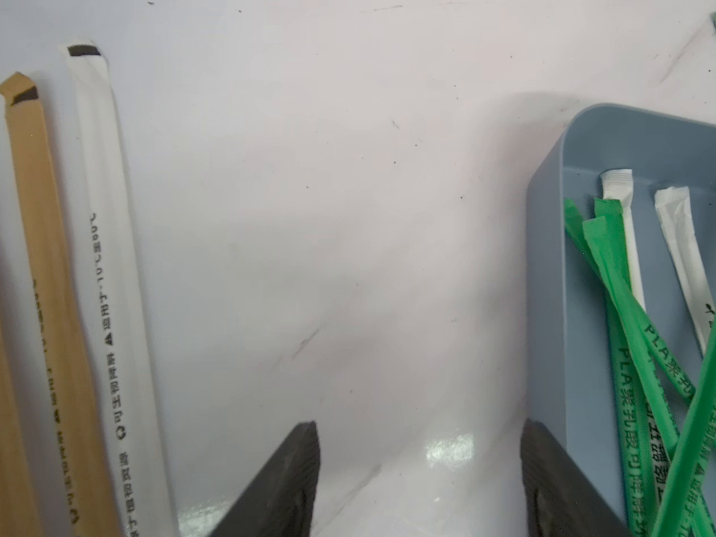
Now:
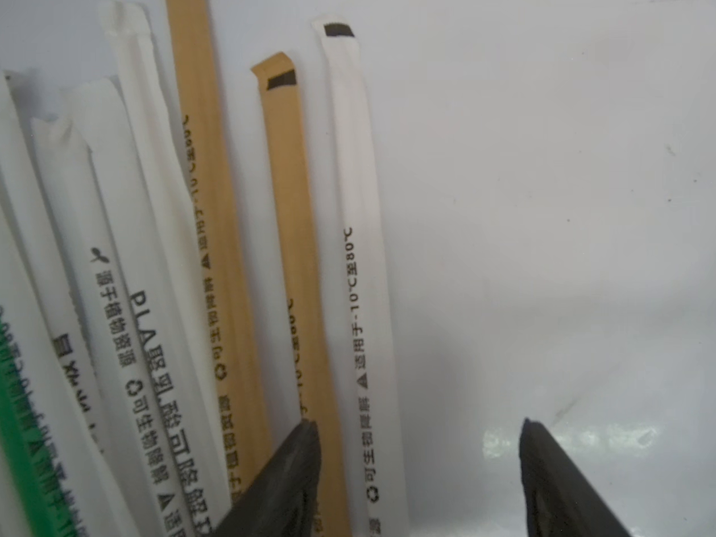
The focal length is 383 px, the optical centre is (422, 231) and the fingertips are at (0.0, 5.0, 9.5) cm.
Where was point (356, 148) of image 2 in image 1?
[103, 147]
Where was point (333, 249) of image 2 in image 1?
[81, 233]
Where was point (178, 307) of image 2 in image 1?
out of view
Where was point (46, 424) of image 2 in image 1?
out of view
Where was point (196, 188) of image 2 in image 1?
out of view
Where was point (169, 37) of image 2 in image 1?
out of view
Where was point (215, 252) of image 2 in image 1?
out of view
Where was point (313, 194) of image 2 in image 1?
[61, 190]
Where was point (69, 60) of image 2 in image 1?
out of view
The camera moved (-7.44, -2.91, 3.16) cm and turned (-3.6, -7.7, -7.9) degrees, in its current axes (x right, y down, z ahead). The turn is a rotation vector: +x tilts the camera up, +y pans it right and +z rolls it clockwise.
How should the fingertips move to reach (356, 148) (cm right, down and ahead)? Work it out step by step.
In image 1: (103, 147)
Lens distortion: small
Without the rotation = (103, 147) rotated by (3.6, 7.7, 7.9) degrees = (191, 94)
Parallax in x = 191 - 356 = -165 px
Pixels from centre = 191 - 422 = -231 px
Depth = (focal length * move right - pixels from centre * move ahead) / parallax = (383 * (-7.44) - (-231) * 3.16) / (-165) = (-2849.52 - (-729.96)) / (-165) = -2119.56 / (-165) = 12.8 cm
Right of the camera ~ -2.2 cm
Down from the camera ~ -2.6 cm
Offset = (right, down, depth) - fingertips = (-2.2, -2.6, 12.8) - (0.0, 5.0, 9.5) = (-2.2, -7.6, 3.3) cm
Between the fingers? no
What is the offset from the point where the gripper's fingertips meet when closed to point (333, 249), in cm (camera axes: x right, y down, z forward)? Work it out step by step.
In image 1: (81, 233)
Lens distortion: small
Without the rotation = (81, 233) rotated by (3.6, 7.7, 7.9) degrees = (166, 171)
Parallax in x = 166 - 333 = -167 px
Pixels from centre = 166 - 422 = -256 px
Depth = (focal length * move right - pixels from centre * move ahead) / parallax = (383 * (-7.44) - (-256) * 3.16) / (-167) = (-2849.52 - (-808.96)) / (-167) = -2040.56 / (-167) = 12.2 cm
Right of the camera = (x - centre x) * depth / focal length = (333 - 422) * 12.2 / 383 = -2.8 cm
Down from the camera = (y - centre y) * depth / focal length = (249 - 231) * 12.2 / 383 = 0.6 cm
Offset = (right, down, depth) - fingertips = (-2.8, 0.6, 12.2) - (0.0, 5.0, 9.5) = (-2.8, -4.4, 2.7) cm
Between the fingers? no
